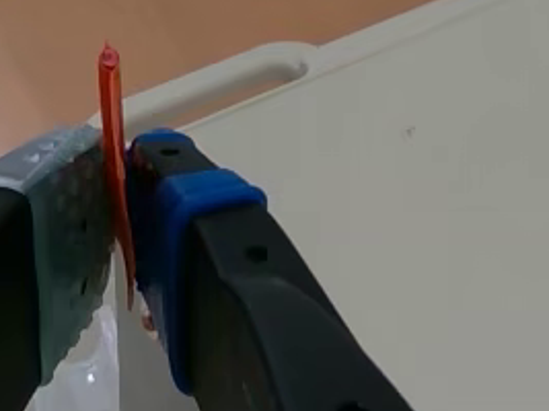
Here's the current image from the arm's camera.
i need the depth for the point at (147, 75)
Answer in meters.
about 0.719 meters

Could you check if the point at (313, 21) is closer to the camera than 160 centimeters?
yes

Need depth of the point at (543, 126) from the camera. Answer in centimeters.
about 38.2 centimeters

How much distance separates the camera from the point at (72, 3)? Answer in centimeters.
about 78.2 centimeters

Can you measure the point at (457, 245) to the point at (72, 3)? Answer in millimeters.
about 565 millimeters

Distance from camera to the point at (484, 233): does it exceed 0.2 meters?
yes

